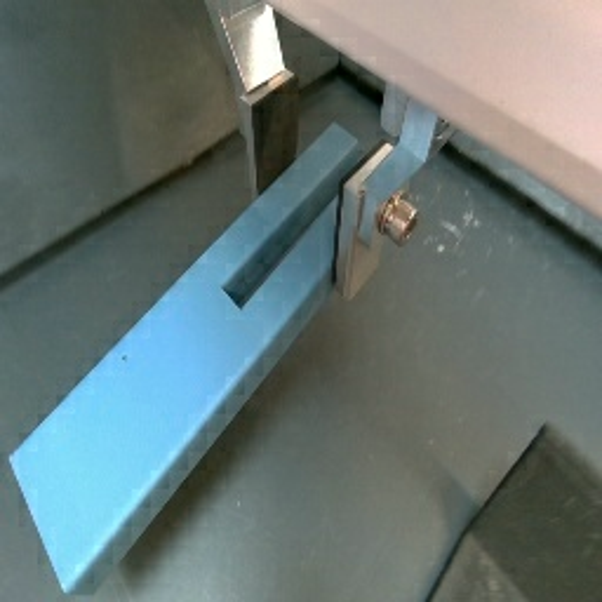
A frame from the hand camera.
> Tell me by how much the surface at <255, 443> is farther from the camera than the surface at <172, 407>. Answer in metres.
about 0.037 meters
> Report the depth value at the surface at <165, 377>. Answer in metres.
about 0.122 meters
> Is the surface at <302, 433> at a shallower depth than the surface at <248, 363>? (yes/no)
no
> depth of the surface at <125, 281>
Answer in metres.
about 0.191 meters
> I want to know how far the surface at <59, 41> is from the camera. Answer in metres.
about 0.187 meters
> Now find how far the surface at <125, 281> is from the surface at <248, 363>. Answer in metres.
about 0.101 meters
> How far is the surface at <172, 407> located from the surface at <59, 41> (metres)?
about 0.165 meters
